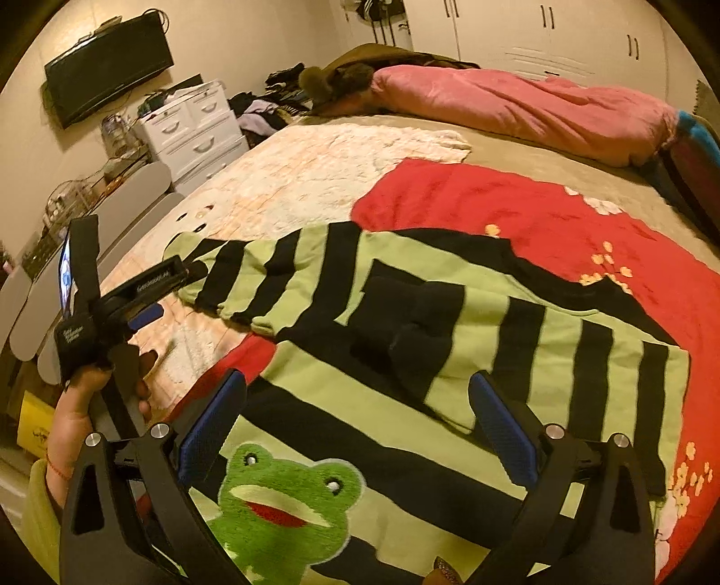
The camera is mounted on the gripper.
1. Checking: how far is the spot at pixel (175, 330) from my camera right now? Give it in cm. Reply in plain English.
Around 31.3 cm.
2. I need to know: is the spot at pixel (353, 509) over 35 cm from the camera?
no
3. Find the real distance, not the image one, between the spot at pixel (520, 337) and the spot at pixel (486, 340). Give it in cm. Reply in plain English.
About 3.4 cm.
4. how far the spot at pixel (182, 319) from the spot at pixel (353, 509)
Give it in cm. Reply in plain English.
It's about 31.4 cm.
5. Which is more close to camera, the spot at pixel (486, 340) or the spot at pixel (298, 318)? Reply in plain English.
The spot at pixel (486, 340) is nearer.
